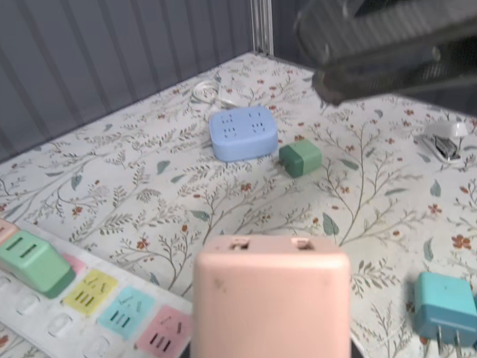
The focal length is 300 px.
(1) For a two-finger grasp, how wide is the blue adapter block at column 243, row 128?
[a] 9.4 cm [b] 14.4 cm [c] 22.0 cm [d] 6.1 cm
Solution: a
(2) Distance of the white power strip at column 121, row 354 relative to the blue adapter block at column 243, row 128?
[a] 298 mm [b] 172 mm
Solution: a
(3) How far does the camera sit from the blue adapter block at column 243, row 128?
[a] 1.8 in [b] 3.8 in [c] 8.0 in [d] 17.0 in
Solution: d
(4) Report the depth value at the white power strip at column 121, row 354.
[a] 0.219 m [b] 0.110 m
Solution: a
